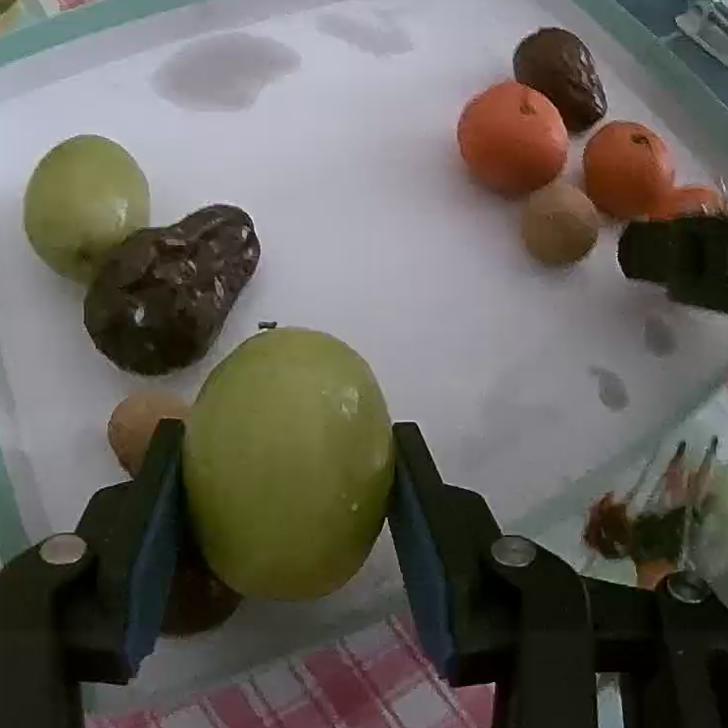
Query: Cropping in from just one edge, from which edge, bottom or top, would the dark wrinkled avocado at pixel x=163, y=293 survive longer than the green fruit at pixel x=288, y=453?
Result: Bottom
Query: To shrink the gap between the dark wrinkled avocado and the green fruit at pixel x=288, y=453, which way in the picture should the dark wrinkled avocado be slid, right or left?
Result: Right
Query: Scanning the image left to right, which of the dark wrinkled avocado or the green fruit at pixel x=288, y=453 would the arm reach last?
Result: The green fruit
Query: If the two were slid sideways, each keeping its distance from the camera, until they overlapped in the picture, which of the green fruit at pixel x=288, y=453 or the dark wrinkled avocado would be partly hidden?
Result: The dark wrinkled avocado
